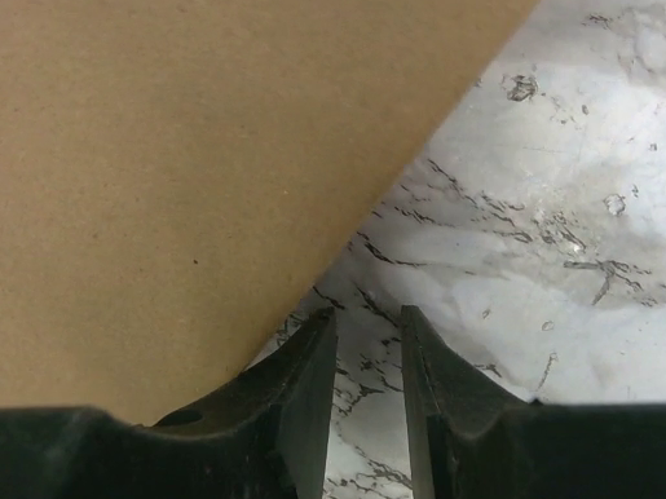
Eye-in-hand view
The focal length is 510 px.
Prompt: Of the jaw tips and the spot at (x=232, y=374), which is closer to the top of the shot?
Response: the jaw tips

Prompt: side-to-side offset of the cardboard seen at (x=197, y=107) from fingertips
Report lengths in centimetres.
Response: left: 4.5 cm

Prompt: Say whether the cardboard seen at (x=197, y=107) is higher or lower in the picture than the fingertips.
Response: higher

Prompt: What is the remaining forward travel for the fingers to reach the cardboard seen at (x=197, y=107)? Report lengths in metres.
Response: 0.035 m

